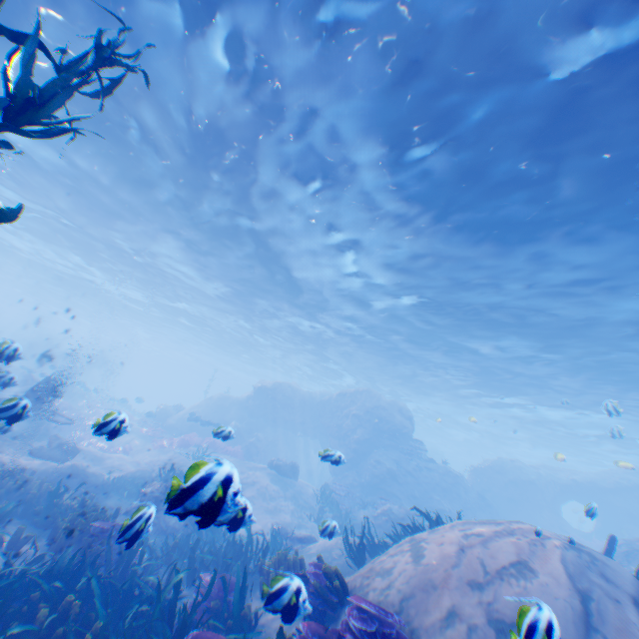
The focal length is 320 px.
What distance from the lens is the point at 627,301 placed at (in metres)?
12.7

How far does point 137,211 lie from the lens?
17438 mm

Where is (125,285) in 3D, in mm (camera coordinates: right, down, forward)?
(-18320, -3250, 30141)

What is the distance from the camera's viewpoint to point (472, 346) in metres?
20.5

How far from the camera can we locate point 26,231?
82.0ft

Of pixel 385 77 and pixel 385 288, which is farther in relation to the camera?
pixel 385 288

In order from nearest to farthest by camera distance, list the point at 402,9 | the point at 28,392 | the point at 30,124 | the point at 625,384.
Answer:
the point at 30,124, the point at 402,9, the point at 28,392, the point at 625,384

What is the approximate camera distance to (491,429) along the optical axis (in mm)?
40125

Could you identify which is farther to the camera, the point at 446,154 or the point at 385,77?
the point at 446,154

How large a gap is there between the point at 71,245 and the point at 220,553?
26.0 meters

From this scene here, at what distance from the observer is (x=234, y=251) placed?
18.3 meters

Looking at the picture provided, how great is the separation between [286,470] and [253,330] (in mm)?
15288

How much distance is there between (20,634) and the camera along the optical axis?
4793mm

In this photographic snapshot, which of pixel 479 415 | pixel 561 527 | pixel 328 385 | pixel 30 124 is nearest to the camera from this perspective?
pixel 30 124

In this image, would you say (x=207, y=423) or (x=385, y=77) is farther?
(x=207, y=423)

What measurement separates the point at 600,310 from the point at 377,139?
1213 cm

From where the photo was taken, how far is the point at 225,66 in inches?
354

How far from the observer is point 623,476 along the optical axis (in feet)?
82.8

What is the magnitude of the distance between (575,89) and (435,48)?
10.7 ft

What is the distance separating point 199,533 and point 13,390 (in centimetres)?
2612

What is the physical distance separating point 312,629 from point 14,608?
4.49 m

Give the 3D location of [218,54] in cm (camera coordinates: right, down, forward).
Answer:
(-278, -727, 876)

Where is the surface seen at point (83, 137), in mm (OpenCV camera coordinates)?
(-9862, -7610, 13344)
